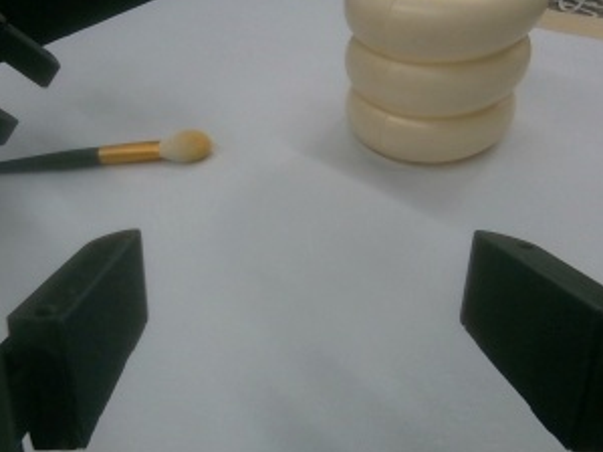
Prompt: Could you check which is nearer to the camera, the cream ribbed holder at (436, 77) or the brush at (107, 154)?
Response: The cream ribbed holder is in front.

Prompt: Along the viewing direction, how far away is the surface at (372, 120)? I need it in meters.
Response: I'd estimate 0.271 meters.

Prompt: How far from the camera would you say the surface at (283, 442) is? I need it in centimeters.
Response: Roughly 17.0 centimeters.

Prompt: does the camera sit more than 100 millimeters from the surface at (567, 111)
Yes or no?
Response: yes

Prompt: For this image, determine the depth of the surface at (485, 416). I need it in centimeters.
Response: That's 17.3 centimeters.

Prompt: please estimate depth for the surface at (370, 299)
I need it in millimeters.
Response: Somewhere near 213 millimeters.

